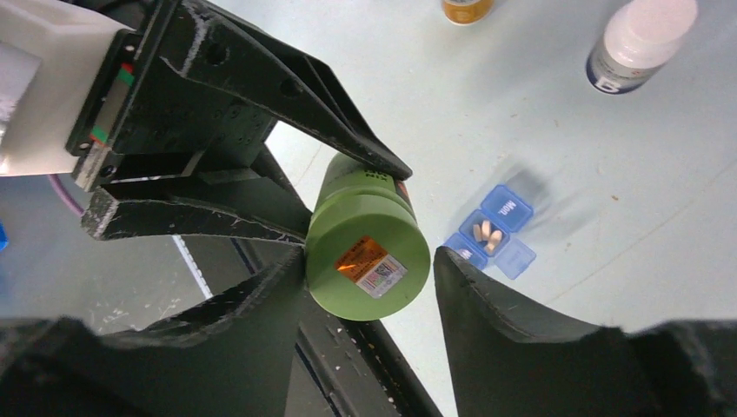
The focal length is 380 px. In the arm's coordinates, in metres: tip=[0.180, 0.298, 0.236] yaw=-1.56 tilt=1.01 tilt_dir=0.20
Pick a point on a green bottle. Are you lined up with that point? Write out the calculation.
Green bottle: at (367, 245)
Where the gripper would land if lowered straight down: (439, 248)
Gap right in the picture ≈ 0.002 m
Gap up in the picture ≈ 0.003 m
Picture right, in the arm's axes = (cos(yaw), sin(yaw)) = (cos(-1.56), sin(-1.56)) = (0.011, -1.000)
Picture up, in the arm's axes = (-sin(yaw), cos(yaw)) = (1.000, 0.011)
Move = gap right × picture right + gap up × picture up = 0.002 × (0.011, -1.000) + 0.003 × (1.000, 0.011) = (0.003, -0.002) m
New position = tip + move = (0.180, 0.298) + (0.003, -0.002) = (0.183, 0.296) m
Length of the move = √(0.003² + (-0.002)²) = 0.004 m
Lined up (within 0.02 m)? 0.004 < 0.02, so yes
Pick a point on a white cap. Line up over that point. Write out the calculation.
White cap: at (651, 23)
Where the gripper would land if lowered straight down: (439, 248)
Gap right in the picture ≈ 0.152 m
Gap up in the picture ≈ 0.145 m
Picture right, in the arm's axes = (cos(yaw), sin(yaw)) = (cos(-1.56), sin(-1.56)) = (0.011, -1.000)
Picture up, in the arm's axes = (-sin(yaw), cos(yaw)) = (1.000, 0.011)
Move = gap right × picture right + gap up × picture up = 0.152 × (0.011, -1.000) + 0.145 × (1.000, 0.011) = (0.147, -0.150) m
New position = tip + move = (0.180, 0.298) + (0.147, -0.150) = (0.327, 0.148) m
Length of the move = √(0.147² + (-0.150)²) = 0.210 m
Lined up before moving (within 0.02 m)? 0.210 ≥ 0.02, so no
